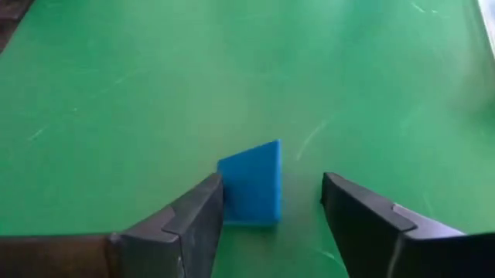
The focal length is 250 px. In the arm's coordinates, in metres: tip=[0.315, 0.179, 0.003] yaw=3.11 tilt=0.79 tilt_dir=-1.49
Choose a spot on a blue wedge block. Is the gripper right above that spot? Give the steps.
Blue wedge block: at (251, 181)
Where the gripper would land: (277, 182)
Offset right in the picture ≈ -0.010 m
Offset up in the picture ≈ -0.001 m
Picture right, in the arm's axes = (cos(yaw), sin(yaw)) = (cos(3.11), sin(3.11)) = (-1.000, 0.032)
Picture up, in the arm's axes = (-sin(yaw), cos(yaw)) = (-0.032, -1.000)
Move = offset right * picture right + offset up * picture up = -0.010 * (-1.000, 0.032) + (-0.001) * (-0.032, -1.000) = (0.010, 0.001) m
Target = tip + move = (0.315, 0.179) + (0.010, 0.001) = (0.325, 0.180) m
Length of the move = sqrt(0.010^2 + 0.001^2) = 0.010 m
Lined up (within 0.02 m)? 0.010 < 0.02, so yes
